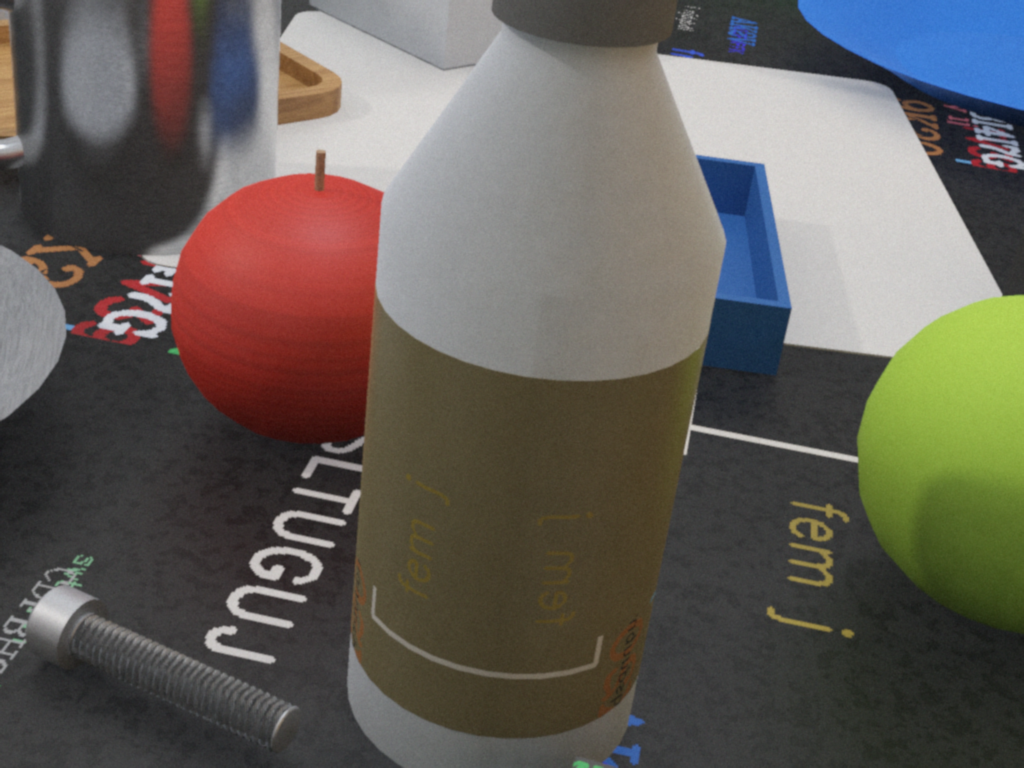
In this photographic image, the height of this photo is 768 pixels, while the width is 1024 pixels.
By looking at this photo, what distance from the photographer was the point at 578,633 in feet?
0.878

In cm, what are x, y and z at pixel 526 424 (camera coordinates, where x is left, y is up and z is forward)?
(-0.2, -0.7, 24.2)

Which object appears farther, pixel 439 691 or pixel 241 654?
pixel 241 654

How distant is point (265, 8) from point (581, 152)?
10.10 inches

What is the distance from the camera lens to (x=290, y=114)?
1.910 ft

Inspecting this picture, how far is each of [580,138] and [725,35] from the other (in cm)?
56.8

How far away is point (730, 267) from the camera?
50.4cm

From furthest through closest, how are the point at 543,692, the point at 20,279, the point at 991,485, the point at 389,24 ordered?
the point at 389,24
the point at 20,279
the point at 991,485
the point at 543,692

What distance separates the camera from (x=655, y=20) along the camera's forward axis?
0.228m

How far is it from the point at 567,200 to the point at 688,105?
0.447m

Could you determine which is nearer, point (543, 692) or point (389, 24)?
point (543, 692)

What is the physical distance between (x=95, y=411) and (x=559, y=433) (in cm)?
18.8

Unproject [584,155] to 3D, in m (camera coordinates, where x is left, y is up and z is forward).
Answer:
(-0.012, 0.036, 0.229)

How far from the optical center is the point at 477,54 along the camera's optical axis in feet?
2.198

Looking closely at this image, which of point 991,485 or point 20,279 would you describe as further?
point 20,279

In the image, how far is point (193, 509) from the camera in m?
0.354

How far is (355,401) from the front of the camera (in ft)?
1.169

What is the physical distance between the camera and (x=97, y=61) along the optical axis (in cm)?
43.5

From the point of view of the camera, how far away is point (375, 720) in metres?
0.290

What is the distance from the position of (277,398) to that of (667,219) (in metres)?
0.146

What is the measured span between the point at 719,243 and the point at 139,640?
14.3cm

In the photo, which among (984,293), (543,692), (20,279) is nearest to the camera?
(543,692)

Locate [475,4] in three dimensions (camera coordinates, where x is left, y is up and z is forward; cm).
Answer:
(1.7, 17.2, 65.5)
